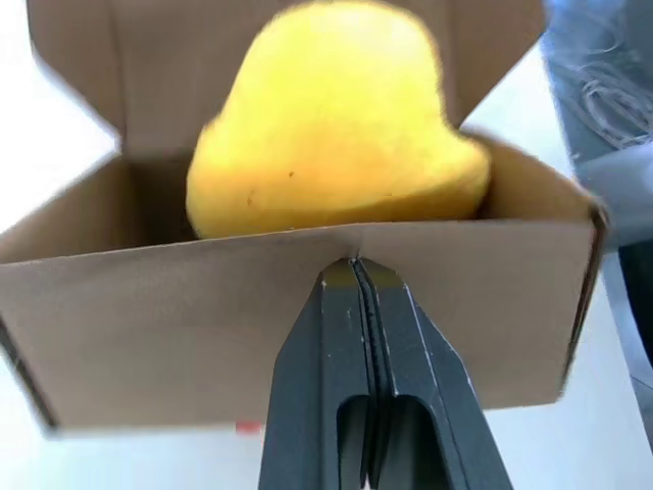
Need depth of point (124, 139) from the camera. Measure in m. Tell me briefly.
About 0.168 m from the camera.
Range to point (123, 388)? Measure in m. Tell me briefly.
It's 0.113 m away.
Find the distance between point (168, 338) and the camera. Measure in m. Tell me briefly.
I'd say 0.103 m.
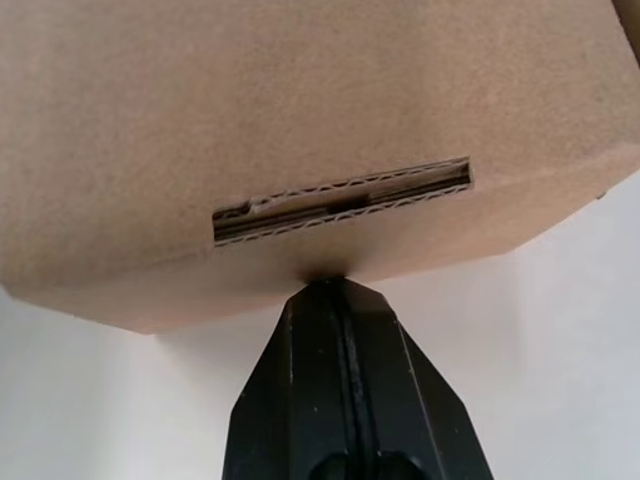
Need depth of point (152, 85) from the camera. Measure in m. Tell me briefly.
About 0.061 m from the camera.
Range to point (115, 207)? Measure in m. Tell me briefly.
It's 0.057 m away.
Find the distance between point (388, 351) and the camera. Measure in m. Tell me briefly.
I'd say 0.067 m.
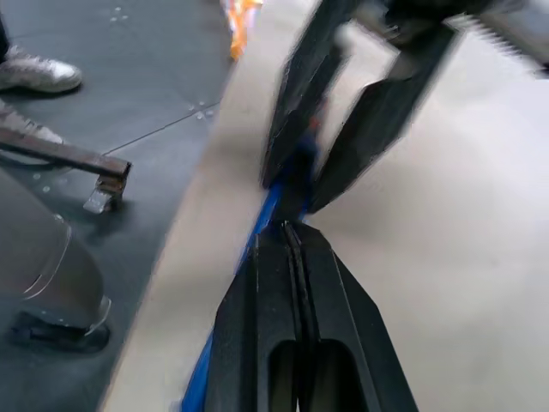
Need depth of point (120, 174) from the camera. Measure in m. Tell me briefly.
About 0.713 m from the camera.
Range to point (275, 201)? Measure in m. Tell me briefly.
It's 0.114 m away.
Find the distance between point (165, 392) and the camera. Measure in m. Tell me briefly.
I'd say 0.088 m.
